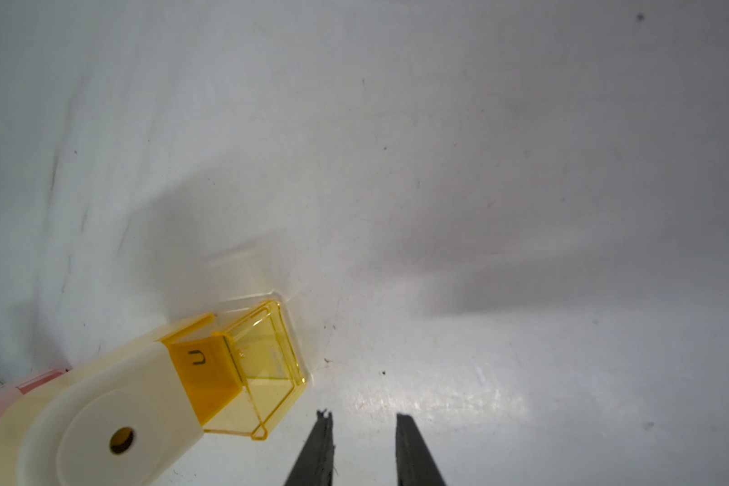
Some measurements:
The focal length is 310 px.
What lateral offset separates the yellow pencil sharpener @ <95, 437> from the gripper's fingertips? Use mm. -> 97 left
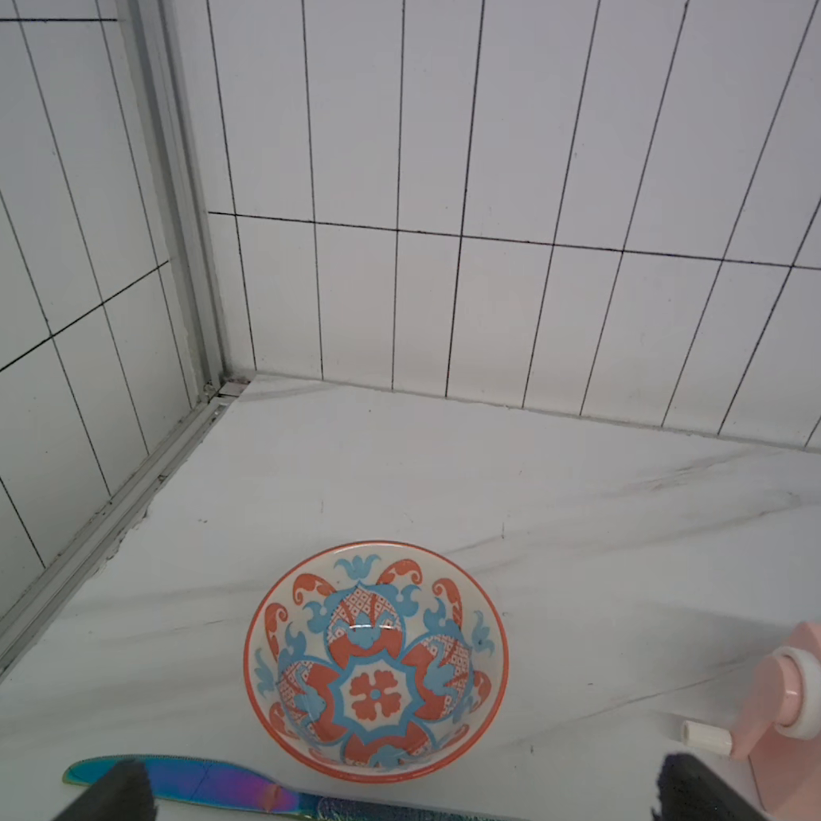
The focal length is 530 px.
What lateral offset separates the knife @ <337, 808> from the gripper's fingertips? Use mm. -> 15 left
